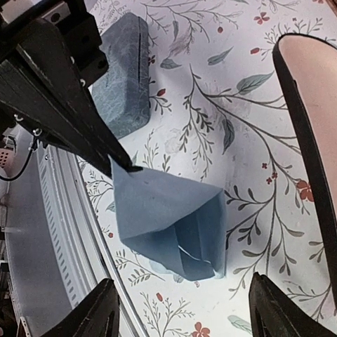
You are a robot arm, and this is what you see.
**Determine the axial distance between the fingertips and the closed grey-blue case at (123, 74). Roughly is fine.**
7 in

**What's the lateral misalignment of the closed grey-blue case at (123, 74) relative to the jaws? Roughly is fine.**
left: 2 in

